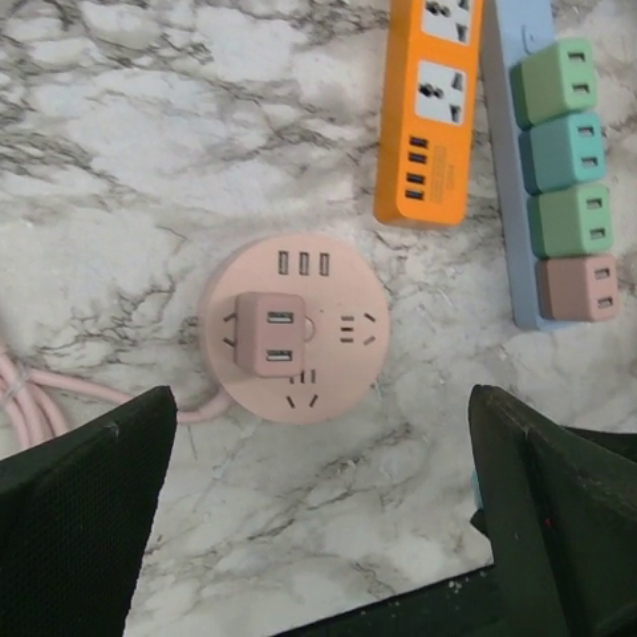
Is the pink cube adapter at (268, 332) less than 8 centimeters away from the gripper tips or not?
Options: Yes | No
No
